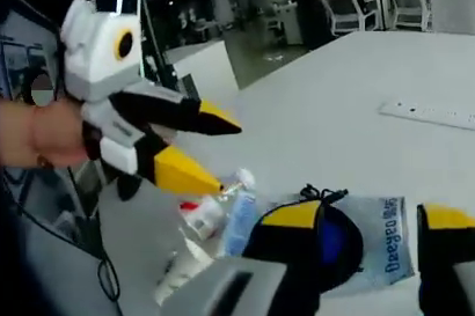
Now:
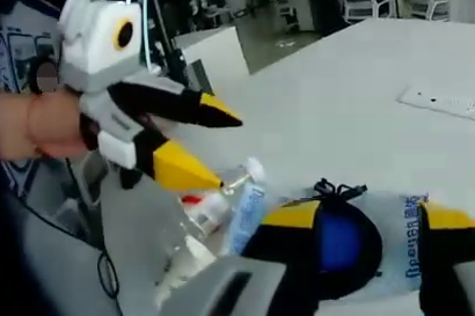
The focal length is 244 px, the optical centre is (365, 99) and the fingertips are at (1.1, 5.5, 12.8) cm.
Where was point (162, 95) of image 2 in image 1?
[162, 104]
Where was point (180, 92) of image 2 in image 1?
[179, 100]
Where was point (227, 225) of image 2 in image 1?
[222, 230]
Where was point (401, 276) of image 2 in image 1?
[381, 271]
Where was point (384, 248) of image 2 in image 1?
[365, 246]
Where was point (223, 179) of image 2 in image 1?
[222, 183]
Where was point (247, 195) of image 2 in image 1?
[240, 201]
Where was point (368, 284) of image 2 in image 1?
[351, 278]
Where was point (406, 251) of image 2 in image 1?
[385, 248]
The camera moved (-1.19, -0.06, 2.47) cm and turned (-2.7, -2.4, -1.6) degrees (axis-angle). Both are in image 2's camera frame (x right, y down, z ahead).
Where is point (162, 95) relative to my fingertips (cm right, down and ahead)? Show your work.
Same point in image 1: (162, 104)
Lens distortion: too large to triangulate
Depth ≈ 16.3 cm
Right of the camera ≈ -18.4 cm
Down from the camera ≈ -0.4 cm
Offset = (right, down, depth) - fingertips = (-18.4, -0.4, 16.3) - (1.1, 5.5, 12.8) = (-19.5, -5.9, 3.5) cm
Is that point where the fingertips would close? no
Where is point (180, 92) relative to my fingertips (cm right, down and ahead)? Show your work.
Same point in image 1: (179, 100)
Lens distortion: too large to triangulate
Depth ≈ 17.7 cm
Right of the camera ≈ -17.2 cm
Down from the camera ≈ -0.7 cm
Offset = (right, down, depth) - fingertips = (-17.2, -0.7, 17.7) - (1.1, 5.5, 12.8) = (-18.3, -6.2, 4.9) cm
Is that point where the fingertips would close? no
